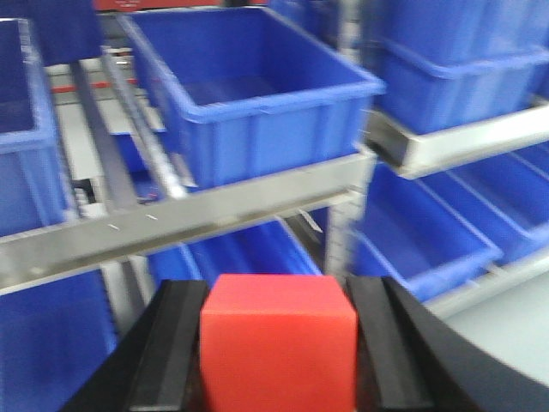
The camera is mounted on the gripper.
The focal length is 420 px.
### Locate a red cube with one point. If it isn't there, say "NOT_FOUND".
(279, 343)

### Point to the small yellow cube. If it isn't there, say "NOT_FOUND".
NOT_FOUND

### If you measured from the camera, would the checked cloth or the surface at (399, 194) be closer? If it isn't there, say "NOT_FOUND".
NOT_FOUND

